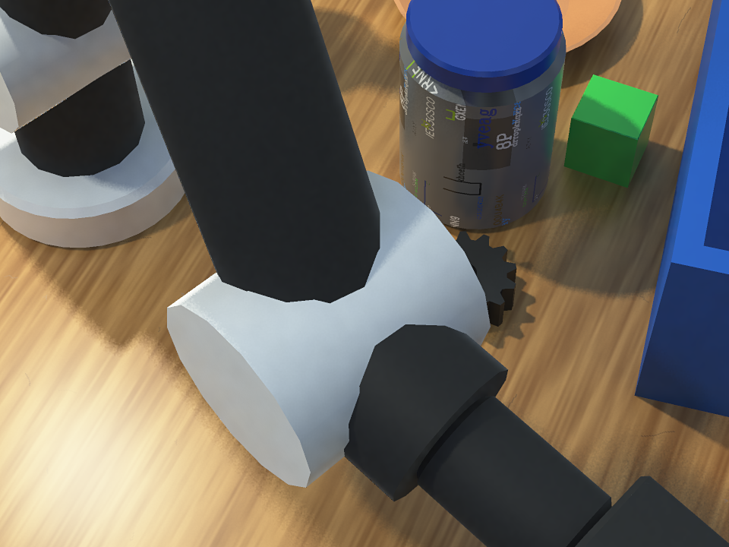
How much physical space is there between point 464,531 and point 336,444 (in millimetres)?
149

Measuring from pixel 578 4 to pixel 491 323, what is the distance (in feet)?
0.79

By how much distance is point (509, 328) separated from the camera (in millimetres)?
757

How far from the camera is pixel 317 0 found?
35.43 inches

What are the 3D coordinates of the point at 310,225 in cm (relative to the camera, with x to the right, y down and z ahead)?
(-2.1, -1.8, 54.2)

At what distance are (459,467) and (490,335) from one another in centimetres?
20.3

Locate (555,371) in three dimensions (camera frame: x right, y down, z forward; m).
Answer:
(0.100, 0.052, 0.741)

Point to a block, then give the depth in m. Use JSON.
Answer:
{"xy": [610, 131], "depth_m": 0.778}

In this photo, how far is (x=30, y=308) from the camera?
30.33 inches

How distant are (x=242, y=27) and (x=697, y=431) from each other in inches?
13.64

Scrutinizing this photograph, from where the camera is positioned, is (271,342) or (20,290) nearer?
(271,342)

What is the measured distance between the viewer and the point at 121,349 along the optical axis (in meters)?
0.75

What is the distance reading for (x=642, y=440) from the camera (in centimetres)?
71.7

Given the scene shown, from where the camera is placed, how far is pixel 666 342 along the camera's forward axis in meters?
0.69

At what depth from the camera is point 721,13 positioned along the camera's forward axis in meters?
0.72

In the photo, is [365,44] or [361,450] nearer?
[361,450]

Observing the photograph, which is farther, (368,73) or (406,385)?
(368,73)

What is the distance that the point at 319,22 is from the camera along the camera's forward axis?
0.89 metres
